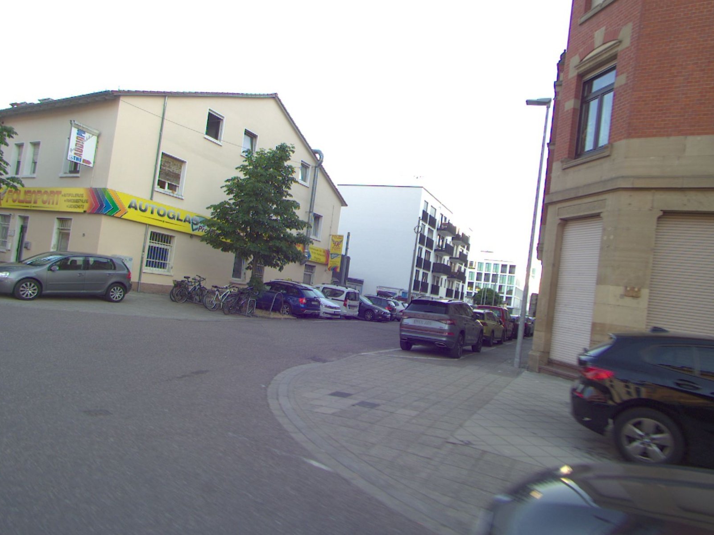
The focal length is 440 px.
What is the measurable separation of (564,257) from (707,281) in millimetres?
2957

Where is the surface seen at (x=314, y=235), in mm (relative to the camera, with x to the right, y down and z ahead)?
(-3032, -2209, 31586)

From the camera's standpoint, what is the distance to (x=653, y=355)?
4.82 meters

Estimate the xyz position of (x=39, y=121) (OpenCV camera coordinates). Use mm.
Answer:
(-15244, -6732, 21278)

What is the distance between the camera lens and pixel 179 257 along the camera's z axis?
21295 mm

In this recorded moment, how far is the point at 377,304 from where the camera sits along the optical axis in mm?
28940

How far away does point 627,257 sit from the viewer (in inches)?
370

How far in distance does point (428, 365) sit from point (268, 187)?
1136 cm

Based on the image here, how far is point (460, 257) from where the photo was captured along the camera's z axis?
69.6m

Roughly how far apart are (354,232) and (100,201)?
41.9m

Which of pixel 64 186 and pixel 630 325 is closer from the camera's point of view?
pixel 630 325

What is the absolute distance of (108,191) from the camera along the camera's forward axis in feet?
58.9

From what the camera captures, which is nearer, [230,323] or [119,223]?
[230,323]

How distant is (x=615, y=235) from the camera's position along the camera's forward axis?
9603mm

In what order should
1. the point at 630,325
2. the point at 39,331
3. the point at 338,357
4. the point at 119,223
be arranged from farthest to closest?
1. the point at 119,223
2. the point at 338,357
3. the point at 630,325
4. the point at 39,331

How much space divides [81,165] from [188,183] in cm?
456

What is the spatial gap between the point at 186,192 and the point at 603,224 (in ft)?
59.2

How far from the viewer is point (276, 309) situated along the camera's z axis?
820 inches

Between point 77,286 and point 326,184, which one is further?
point 326,184

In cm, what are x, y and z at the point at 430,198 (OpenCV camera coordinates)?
(970, -878, 5844)

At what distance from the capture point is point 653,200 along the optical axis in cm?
932

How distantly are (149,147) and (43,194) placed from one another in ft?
18.1

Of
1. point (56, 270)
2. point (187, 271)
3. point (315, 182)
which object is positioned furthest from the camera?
point (315, 182)
